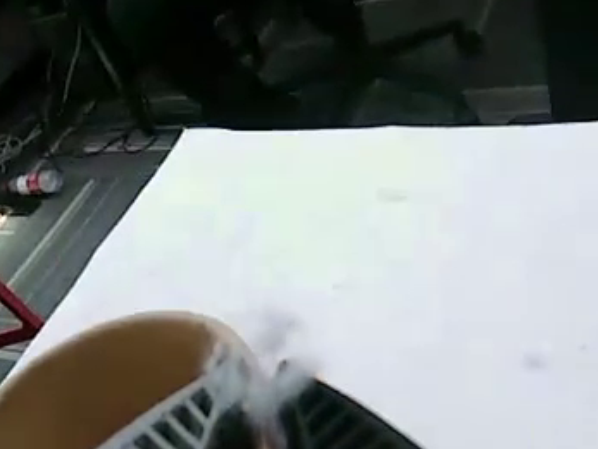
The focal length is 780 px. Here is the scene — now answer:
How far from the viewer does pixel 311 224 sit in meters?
0.57

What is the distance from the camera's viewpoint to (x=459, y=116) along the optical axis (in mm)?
1896

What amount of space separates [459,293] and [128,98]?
2.02 metres

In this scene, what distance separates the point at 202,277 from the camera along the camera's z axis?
1.875 ft

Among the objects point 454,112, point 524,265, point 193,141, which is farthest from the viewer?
point 454,112

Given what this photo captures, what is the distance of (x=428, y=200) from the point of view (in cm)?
55.5

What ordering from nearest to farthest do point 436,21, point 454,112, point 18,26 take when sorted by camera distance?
point 454,112
point 436,21
point 18,26

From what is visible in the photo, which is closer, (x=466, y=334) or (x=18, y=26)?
(x=466, y=334)

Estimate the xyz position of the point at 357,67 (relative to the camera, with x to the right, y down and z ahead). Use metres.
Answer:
(0.162, -0.433, 2.155)

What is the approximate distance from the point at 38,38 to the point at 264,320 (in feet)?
7.81

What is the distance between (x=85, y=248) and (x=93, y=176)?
32.9 cm

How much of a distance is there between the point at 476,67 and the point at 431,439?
1750 mm

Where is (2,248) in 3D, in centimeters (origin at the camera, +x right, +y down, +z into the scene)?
(-81.1, 6.6, 213.4)

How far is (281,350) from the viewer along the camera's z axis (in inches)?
19.52

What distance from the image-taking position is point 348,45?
1983 mm

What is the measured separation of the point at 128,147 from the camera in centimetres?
232.0

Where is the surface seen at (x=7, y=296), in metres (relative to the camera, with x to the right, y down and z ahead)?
(-0.563, 0.140, 1.507)

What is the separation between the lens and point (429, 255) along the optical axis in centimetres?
51.5

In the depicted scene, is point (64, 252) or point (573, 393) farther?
point (64, 252)

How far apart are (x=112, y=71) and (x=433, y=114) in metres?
0.99

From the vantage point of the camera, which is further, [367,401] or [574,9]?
[574,9]

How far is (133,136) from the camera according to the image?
2.35 meters

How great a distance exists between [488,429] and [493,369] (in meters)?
0.04
